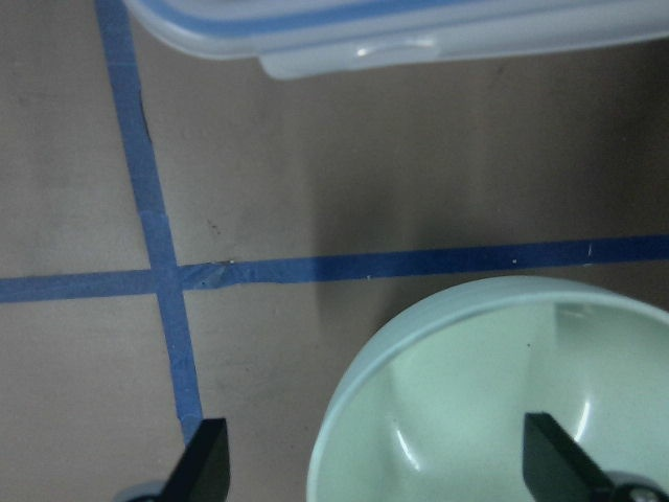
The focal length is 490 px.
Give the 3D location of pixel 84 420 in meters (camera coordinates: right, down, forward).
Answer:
(-0.107, 0.072, 0.206)

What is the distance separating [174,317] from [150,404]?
0.141ft

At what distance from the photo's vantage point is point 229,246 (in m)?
0.181

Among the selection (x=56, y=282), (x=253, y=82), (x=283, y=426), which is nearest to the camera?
(x=253, y=82)

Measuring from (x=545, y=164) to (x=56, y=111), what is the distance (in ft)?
0.556

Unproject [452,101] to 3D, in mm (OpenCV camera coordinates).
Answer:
(39, -50, 164)

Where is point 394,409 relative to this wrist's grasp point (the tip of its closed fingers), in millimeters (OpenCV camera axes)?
(11, 6, 35)

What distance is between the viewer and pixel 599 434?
18.8 cm

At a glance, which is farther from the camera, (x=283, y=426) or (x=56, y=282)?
(x=283, y=426)

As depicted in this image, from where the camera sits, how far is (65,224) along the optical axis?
0.178 metres

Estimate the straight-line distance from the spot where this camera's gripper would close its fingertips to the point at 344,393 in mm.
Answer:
16

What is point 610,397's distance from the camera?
18.1 cm

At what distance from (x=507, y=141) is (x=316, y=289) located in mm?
87

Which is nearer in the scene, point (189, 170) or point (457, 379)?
point (189, 170)

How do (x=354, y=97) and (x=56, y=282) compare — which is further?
(x=56, y=282)

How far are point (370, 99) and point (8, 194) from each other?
0.133 m

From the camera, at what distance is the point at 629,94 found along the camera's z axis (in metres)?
0.164

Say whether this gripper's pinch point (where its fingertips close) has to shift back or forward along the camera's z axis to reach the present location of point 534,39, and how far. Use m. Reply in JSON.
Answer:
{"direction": "back", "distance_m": 0.062}

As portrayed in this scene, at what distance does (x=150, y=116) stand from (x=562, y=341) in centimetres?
17.0

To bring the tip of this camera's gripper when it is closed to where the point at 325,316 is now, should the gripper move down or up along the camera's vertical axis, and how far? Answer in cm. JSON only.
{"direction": "up", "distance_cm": 3.2}

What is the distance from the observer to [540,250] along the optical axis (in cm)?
18.1

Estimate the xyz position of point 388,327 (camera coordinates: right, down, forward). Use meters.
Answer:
(0.020, 0.029, 0.184)

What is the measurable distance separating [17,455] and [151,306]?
3.90 inches

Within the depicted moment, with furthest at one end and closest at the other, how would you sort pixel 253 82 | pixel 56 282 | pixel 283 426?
pixel 283 426 > pixel 56 282 > pixel 253 82

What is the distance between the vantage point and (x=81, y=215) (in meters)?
0.177

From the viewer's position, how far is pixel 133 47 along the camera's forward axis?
15.9 cm

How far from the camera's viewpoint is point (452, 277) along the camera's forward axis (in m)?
0.185
